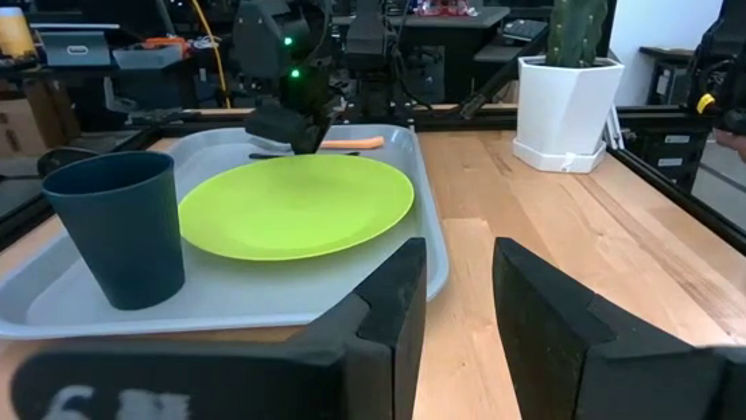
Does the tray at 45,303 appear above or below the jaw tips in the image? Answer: below
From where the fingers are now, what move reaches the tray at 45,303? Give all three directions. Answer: left 12.0 in / down 5.9 in / forward 7.4 in
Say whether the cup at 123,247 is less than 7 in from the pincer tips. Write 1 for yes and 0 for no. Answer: 0
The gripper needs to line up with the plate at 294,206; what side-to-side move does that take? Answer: left 5.9 in
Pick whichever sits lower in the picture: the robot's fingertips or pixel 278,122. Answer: the robot's fingertips
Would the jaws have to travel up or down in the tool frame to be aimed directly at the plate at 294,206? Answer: down
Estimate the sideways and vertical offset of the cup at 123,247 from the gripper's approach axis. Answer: left 8.7 in / down 3.6 in
